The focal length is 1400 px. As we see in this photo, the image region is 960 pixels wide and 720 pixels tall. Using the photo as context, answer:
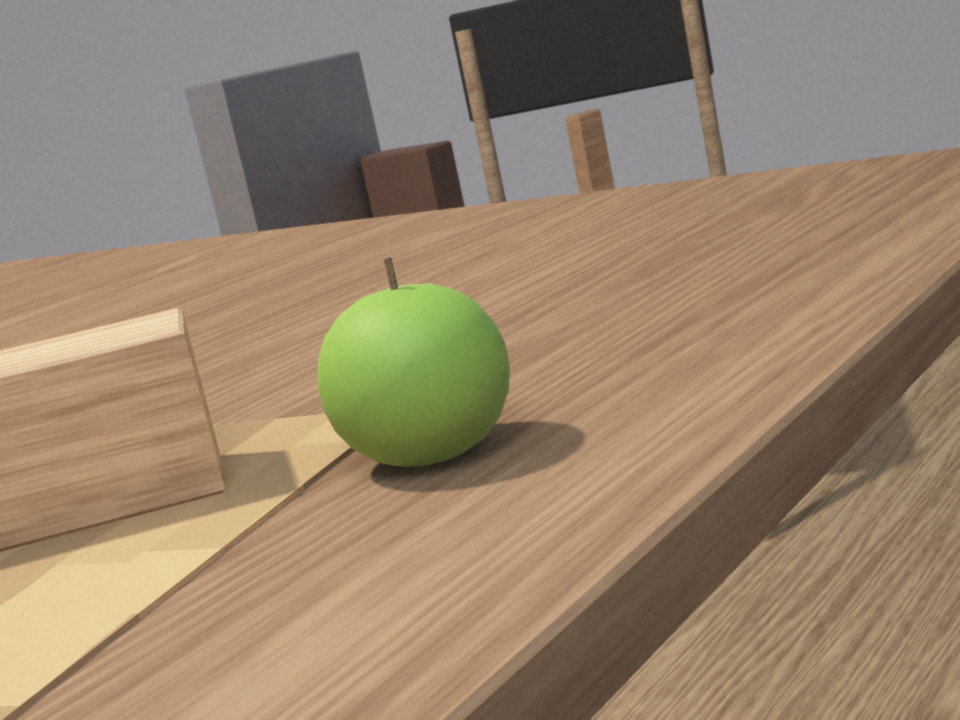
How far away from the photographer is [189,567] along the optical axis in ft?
1.28

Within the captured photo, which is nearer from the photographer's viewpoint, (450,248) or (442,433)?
(442,433)

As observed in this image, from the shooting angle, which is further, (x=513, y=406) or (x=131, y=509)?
(x=513, y=406)

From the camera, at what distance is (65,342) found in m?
0.46

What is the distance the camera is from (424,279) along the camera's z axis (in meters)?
0.78

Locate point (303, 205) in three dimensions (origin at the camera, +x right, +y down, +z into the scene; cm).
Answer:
(-31.2, -27.3, 246.7)

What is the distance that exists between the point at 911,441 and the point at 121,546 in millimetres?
2127

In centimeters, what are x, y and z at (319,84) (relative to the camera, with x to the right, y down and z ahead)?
(-28.9, -49.5, 251.1)

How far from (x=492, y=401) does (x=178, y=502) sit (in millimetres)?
109

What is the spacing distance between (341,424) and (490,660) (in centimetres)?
14.5

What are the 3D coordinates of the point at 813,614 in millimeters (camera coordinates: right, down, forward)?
(437, 333, 1830)

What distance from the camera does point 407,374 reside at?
1.359 feet

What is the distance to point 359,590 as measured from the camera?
1.160 ft

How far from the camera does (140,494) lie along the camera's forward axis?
448mm

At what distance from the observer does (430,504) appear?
407 mm

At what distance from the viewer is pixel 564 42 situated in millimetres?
2339

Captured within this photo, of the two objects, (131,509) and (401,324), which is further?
(131,509)

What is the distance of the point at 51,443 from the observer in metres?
0.44

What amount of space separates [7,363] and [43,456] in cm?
3.4

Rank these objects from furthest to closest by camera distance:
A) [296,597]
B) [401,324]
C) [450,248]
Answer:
[450,248] → [401,324] → [296,597]

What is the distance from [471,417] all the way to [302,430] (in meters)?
0.11

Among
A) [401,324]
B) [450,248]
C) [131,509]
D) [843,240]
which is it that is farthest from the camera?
[450,248]

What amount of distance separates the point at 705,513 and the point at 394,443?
0.334 ft
